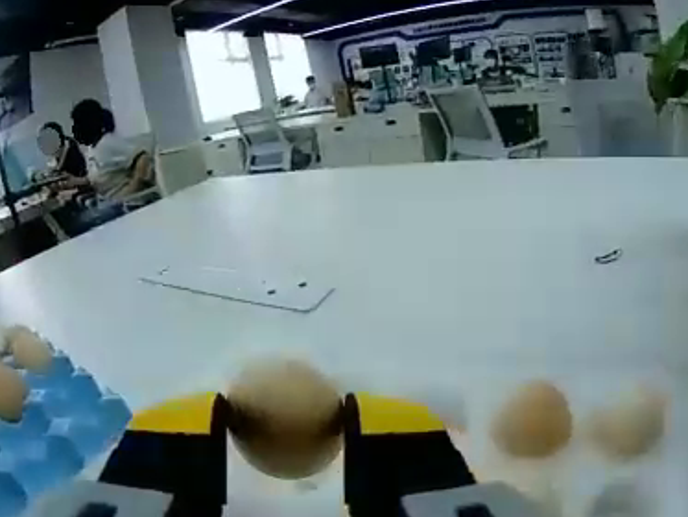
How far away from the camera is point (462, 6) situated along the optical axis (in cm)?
448.1

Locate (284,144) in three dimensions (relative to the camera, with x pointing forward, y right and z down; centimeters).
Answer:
(287.5, -44.6, -87.2)

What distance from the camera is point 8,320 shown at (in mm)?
398

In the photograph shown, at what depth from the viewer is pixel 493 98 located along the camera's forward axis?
2.206 meters

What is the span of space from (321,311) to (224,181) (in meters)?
0.847

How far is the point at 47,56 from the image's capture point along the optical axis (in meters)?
3.191

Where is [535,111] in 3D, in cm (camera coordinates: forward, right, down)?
(209.4, 123.0, -86.2)

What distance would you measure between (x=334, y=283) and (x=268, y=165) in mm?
2789

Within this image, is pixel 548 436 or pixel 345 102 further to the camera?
pixel 345 102

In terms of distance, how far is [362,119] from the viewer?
254.2 centimetres

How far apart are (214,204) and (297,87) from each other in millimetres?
5182

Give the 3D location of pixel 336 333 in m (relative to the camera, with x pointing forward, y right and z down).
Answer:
(0.323, -0.005, 0.063)

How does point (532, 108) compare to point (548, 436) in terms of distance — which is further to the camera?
point (532, 108)

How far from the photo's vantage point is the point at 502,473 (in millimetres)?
141

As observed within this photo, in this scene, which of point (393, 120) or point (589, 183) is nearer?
point (589, 183)

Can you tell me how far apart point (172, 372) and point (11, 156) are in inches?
78.20

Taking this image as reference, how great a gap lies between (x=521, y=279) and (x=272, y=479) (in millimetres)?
285

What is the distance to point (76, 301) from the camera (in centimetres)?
43.8

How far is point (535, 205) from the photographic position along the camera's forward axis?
1.655ft

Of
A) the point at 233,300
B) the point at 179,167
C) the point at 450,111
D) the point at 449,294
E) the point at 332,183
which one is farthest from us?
the point at 179,167

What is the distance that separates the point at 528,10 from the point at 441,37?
1394 mm

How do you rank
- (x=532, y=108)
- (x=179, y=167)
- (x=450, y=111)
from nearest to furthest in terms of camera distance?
(x=450, y=111), (x=532, y=108), (x=179, y=167)

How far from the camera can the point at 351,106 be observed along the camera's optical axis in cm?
285.6
